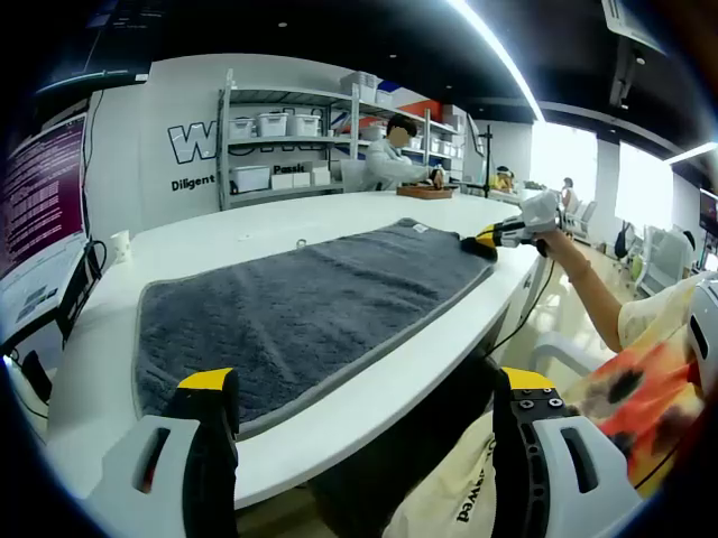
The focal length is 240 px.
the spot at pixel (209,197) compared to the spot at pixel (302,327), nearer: The spot at pixel (302,327)
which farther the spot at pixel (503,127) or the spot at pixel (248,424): The spot at pixel (503,127)
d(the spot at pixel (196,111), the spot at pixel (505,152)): 5.96 m
